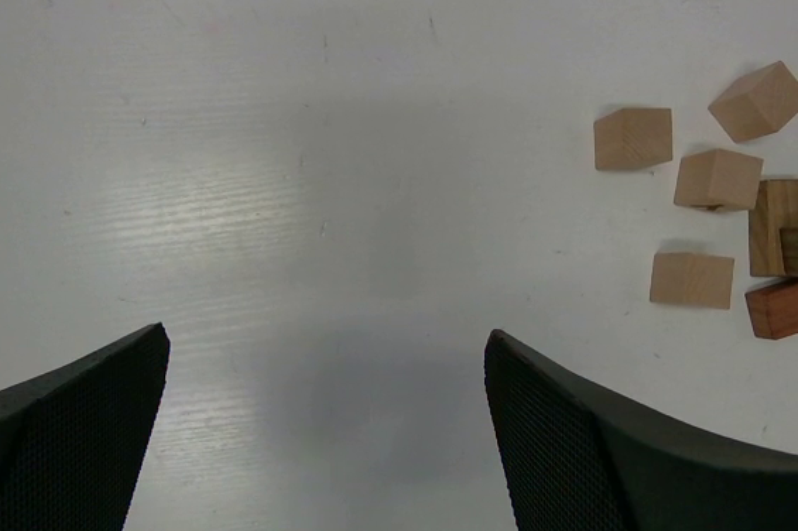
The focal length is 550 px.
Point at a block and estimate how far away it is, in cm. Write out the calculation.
Position in the image: (759, 105)
Opposite edges: (740, 78), (779, 129)
Apparent size = sqrt((779 - 740)**2 + (129 - 78)**2) = 64 px
Real size ~ 3.9 cm
Depth = focal length * real size / apparent size = 550 * 3.9 / 64 = 33.5 cm
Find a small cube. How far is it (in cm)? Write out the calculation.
Position in the image: (687, 278)
Opposite edges: (690, 304), (694, 253)
Apparent size = sqrt((694 - 690)**2 + (304 - 253)**2) = 51 px
Real size ~ 2.9 cm
Depth = focal length * real size / apparent size = 550 * 2.9 / 51 = 31.3 cm
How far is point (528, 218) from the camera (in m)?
0.330
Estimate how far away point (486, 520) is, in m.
0.329
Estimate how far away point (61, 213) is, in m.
0.301
